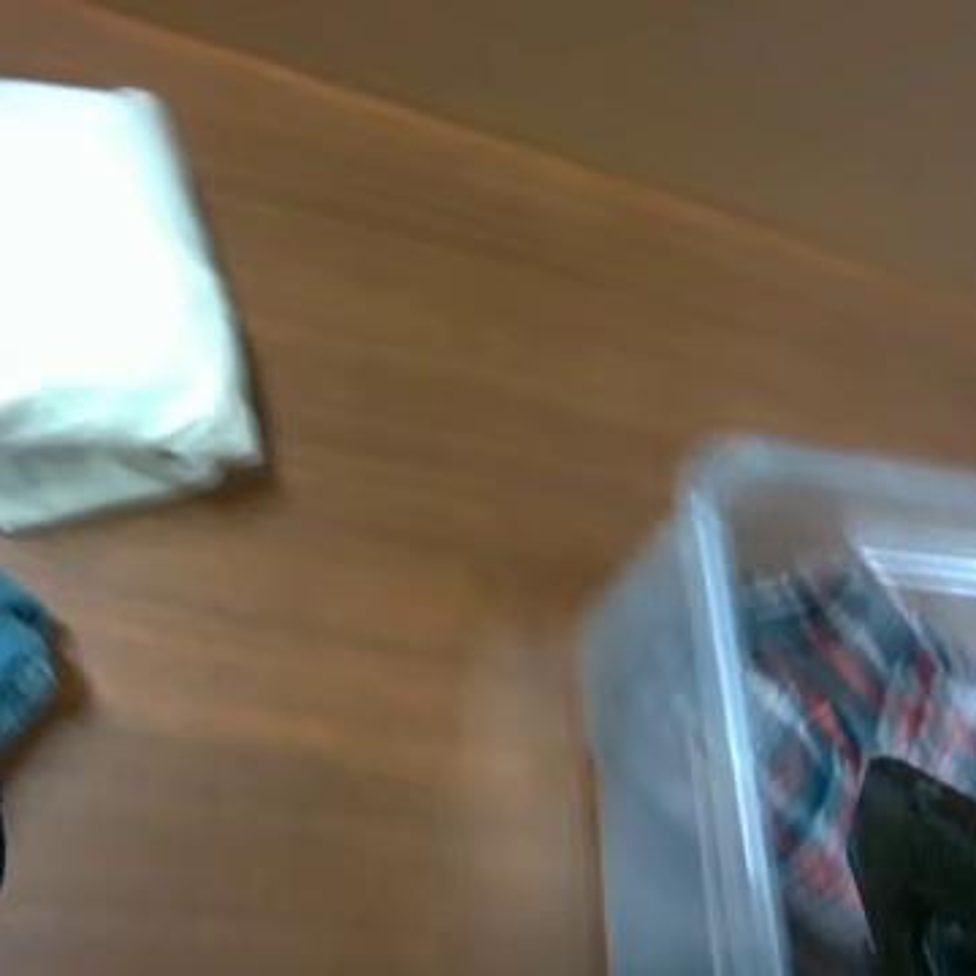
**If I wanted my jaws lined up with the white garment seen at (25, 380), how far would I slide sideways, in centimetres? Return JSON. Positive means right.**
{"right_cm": -14.8}

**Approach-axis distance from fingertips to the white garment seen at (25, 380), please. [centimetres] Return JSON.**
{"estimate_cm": 23.1}

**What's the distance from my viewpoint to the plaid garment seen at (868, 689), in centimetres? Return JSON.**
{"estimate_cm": 34.6}

